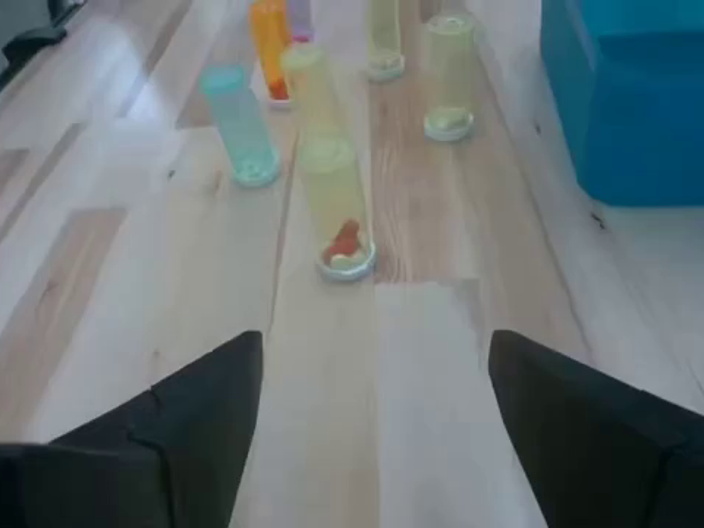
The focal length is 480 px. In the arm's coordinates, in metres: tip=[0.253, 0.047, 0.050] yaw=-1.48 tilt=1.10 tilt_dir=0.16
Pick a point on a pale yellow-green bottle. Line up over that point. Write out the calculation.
Pale yellow-green bottle: at (335, 181)
Going straight down, the gripper lands at: (390, 458)
Error right in the picture: about -0.016 m
Error up in the picture: about 0.114 m
Picture right, in the arm's axes = (cos(yaw), sin(yaw)) = (cos(-1.48), sin(-1.48)) = (0.091, -0.996)
Picture up, in the arm's axes = (-sin(yaw), cos(yaw)) = (0.996, 0.091)
Move = error right * picture right + error up * picture up = -0.016 * (0.091, -0.996) + 0.114 * (0.996, 0.091) = (0.112, 0.026) m
New position = tip + move = (0.253, 0.047) + (0.112, 0.026) = (0.365, 0.073) m
Length of the move = sqrt(0.112^2 + 0.026^2) = 0.115 m
Lined up to begin with (within 0.02 m)? 0.115 >= 0.02, so no
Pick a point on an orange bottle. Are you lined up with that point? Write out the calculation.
Orange bottle: at (263, 24)
Going straight down, the gripper lands at: (390, 458)
Error right in the picture: about -0.055 m
Error up in the picture: about 0.233 m
Picture right, in the arm's axes = (cos(yaw), sin(yaw)) = (cos(-1.48), sin(-1.48)) = (0.091, -0.996)
Picture up, in the arm's axes = (-sin(yaw), cos(yaw)) = (0.996, 0.091)
Move = error right * picture right + error up * picture up = -0.055 * (0.091, -0.996) + 0.233 * (0.996, 0.091) = (0.227, 0.076) m
New position = tip + move = (0.253, 0.047) + (0.227, 0.076) = (0.480, 0.123) m
Length of the move = sqrt(0.227^2 + 0.076^2) = 0.239 m
Lined up (within 0.02 m)? 0.239 >= 0.02, so no
